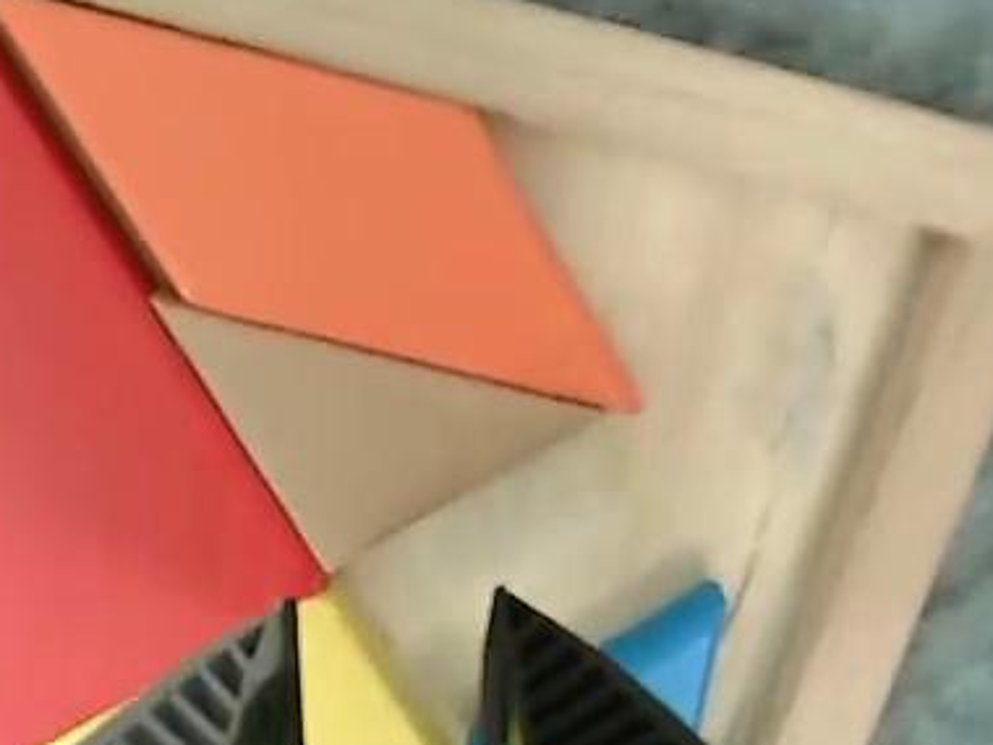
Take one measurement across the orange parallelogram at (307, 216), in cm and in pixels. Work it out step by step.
Actual span ≈ 2.5 cm
Edge pixels: (279, 327), (344, 74)
Span in pixels = sqrt((344 - 279)^2 + (327 - 74)^2) = 261 px
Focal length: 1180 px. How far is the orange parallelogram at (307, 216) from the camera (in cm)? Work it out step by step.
Depth = focal length * actual span / span in pixels = 1180 * 2.5 / 261 = 11.3 cm
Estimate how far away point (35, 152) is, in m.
0.12
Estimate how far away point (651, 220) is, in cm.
12.3
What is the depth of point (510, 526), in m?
0.13
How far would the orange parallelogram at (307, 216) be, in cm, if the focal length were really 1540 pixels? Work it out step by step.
Depth = focal length * actual span / span in pixels = 1540 * 2.5 / 261 = 14.8 cm
